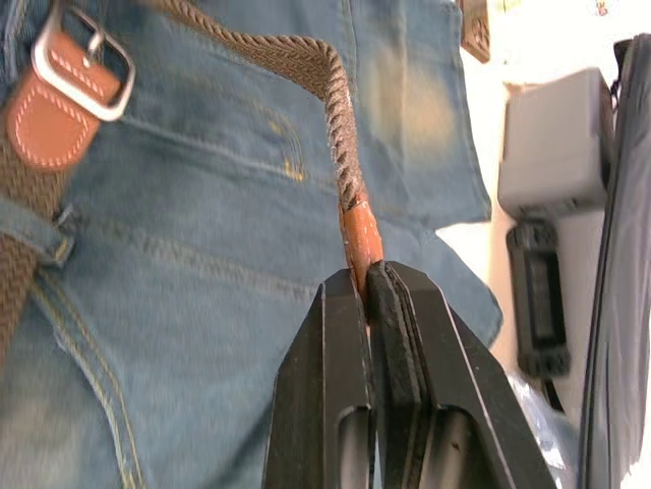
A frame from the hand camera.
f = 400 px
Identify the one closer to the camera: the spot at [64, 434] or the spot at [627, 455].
the spot at [64, 434]

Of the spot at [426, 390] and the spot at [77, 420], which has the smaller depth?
the spot at [426, 390]

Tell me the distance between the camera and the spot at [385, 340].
6.8 cm

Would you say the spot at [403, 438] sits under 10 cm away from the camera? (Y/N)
Y

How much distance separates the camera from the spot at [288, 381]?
6.3 cm

